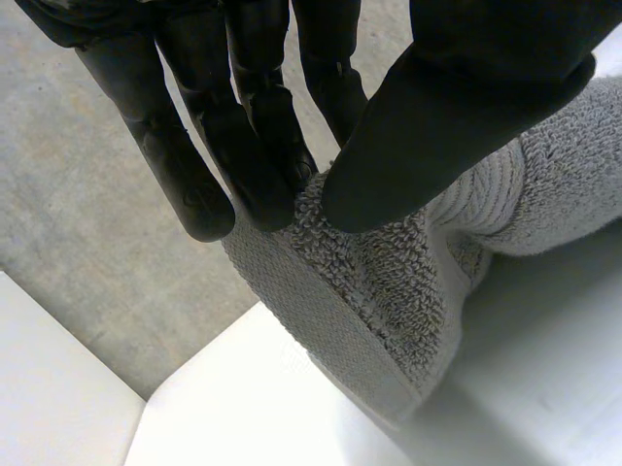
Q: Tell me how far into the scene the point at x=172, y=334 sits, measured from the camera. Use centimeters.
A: 67.3cm.
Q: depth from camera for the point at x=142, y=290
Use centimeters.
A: 65.1cm.
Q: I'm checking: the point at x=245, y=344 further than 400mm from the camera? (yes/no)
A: Yes.
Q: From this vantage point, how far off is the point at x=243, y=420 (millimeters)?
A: 404mm.
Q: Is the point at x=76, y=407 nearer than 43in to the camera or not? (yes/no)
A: Yes.
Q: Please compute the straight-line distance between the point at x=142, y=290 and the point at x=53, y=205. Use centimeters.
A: 19.3cm.
